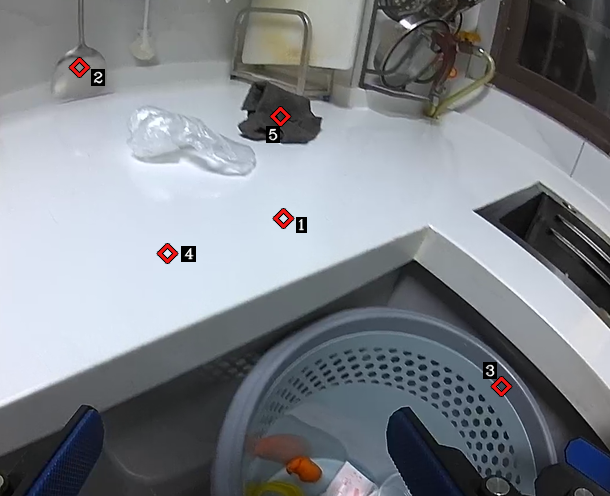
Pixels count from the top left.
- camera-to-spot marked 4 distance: 0.19 m
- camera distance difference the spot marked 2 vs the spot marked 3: 0.18 m
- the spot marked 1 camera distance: 0.25 m
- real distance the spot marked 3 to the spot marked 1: 0.24 m
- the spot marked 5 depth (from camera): 0.41 m
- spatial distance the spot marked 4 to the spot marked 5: 0.28 m
